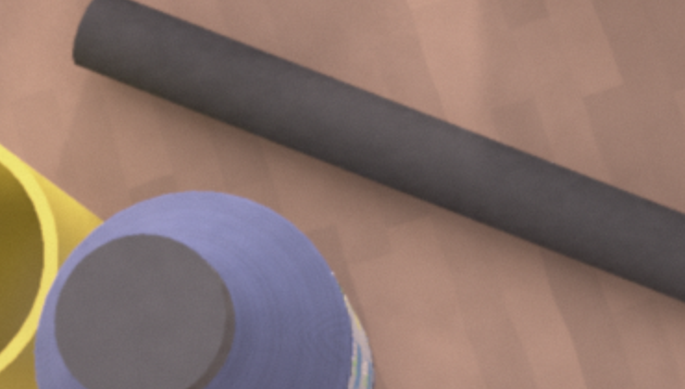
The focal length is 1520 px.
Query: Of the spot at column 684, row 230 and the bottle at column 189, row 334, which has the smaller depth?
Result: The bottle at column 189, row 334.
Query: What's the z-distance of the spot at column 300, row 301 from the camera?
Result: 31.6 cm.
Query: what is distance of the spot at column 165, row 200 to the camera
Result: 33.1 cm.
